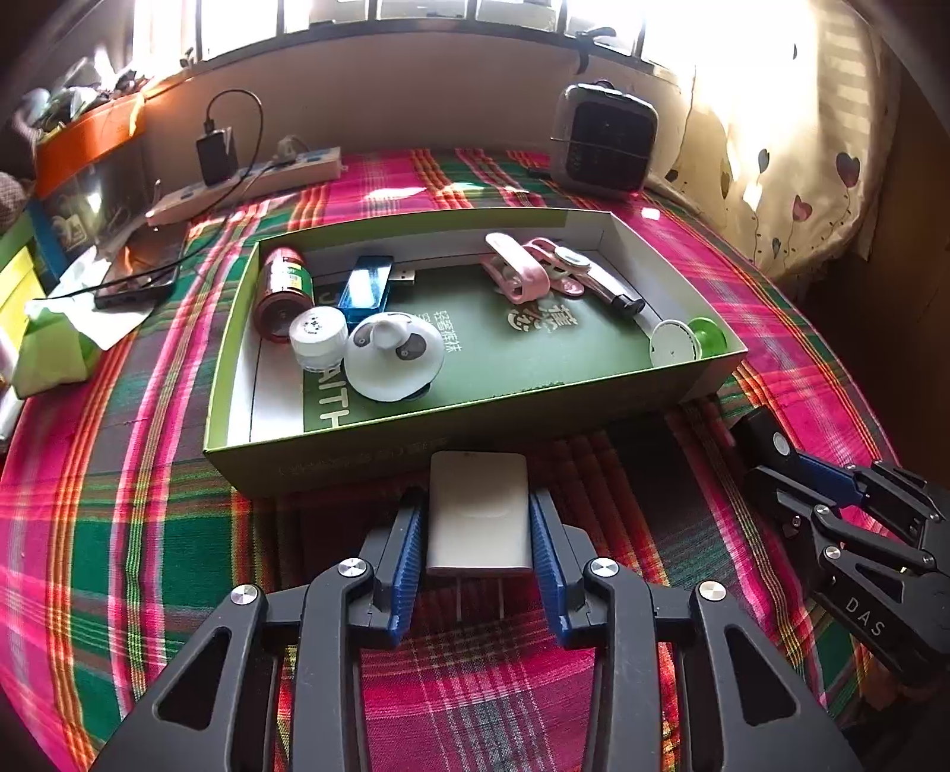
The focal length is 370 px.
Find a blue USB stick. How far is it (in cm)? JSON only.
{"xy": [367, 285], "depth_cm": 17.6}
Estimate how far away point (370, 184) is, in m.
0.320
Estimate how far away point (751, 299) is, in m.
0.260
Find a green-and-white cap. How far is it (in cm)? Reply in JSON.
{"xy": [689, 341], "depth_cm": 15.0}
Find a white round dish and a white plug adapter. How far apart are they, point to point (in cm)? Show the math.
White round dish: pixel (394, 357), depth ≈ 14.3 cm
White plug adapter: pixel (477, 516), depth ≈ 10.9 cm
Gap in the image plane ≈ 6.2 cm
Depth gap = 14.3 - 10.9 = 3.4 cm
Distance = √(gap in the image plane² + depth gap²) = √(6.2² + 3.4²) = 7.1 cm
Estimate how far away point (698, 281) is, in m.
0.259
